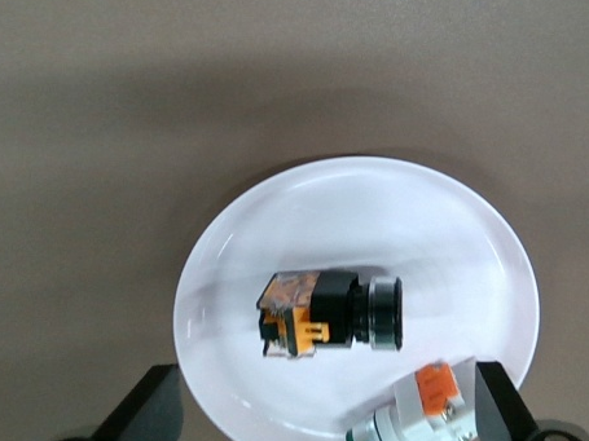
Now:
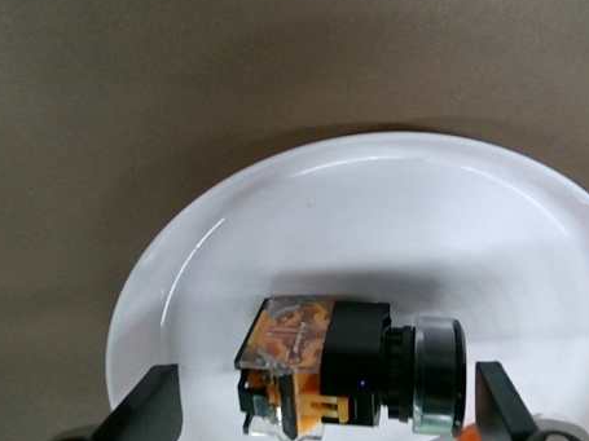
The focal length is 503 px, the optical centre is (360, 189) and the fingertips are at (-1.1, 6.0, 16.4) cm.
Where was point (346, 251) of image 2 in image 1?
[327, 238]
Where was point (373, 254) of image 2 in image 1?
[344, 239]
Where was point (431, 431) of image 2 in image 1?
[383, 348]
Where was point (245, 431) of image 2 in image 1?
[264, 354]
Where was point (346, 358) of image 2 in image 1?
[326, 299]
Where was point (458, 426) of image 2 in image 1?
[398, 342]
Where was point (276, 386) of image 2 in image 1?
[282, 320]
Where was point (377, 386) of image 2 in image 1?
[345, 315]
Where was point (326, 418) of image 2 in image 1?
[315, 340]
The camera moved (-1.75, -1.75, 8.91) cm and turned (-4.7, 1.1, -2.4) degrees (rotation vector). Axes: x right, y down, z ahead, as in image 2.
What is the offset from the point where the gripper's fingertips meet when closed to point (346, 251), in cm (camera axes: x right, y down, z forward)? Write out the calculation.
In image 1: (327, 238)
Lens distortion: small
Without the rotation = (327, 238) rotated by (4.7, -1.1, 2.4) degrees = (316, 195)
Parallax in y = 195 − 251 = -56 px
Pixels from centre = 195 − 189 = 6 px
Depth = (focal length × move down − pixels from centre × move ahead) ÷ parallax = (503 × (-1.75) − 6 × 8.91) ÷ (-56) = (-880.25 − 53.46) ÷ (-56) = -933.71 ÷ (-56) = 16.7 cm
Right of the camera = (x − centre x) × depth ÷ focal length = (346 − 360) × 16.7 ÷ 503 = -0.5 cm
Down from the camera = (y − centre y) × depth ÷ focal length = (251 − 189) × 16.7 ÷ 503 = 2.1 cm
Offset = (right, down, depth) − fingertips = (-0.5, 2.1, 16.7) − (-1.1, 6.0, 16.4) = (0.6, -3.9, 0.3) cm
Between the fingers? no
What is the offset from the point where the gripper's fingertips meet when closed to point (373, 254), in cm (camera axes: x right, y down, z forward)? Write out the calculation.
In image 1: (344, 239)
Lens distortion: small
Without the rotation = (344, 239) rotated by (4.7, -1.1, 2.4) degrees = (333, 197)
Parallax in y = 197 − 254 = -57 px
Pixels from centre = 197 − 189 = 8 px
Depth = (focal length × move down − pixels from centre × move ahead) ÷ parallax = (503 × (-1.75) − 8 × 8.91) ÷ (-57) = (-880.25 − 71.28) ÷ (-57) = -951.53 ÷ (-57) = 16.7 cm
Right of the camera = (x − centre x) × depth ÷ focal length = (373 − 360) × 16.7 ÷ 503 = 0.4 cm
Down from the camera = (y − centre y) × depth ÷ focal length = (254 − 189) × 16.7 ÷ 503 = 2.2 cm
Offset = (right, down, depth) − fingertips = (0.4, 2.2, 16.7) − (-1.1, 6.0, 16.4) = (1.5, -3.8, 0.3) cm
Between the fingers? no
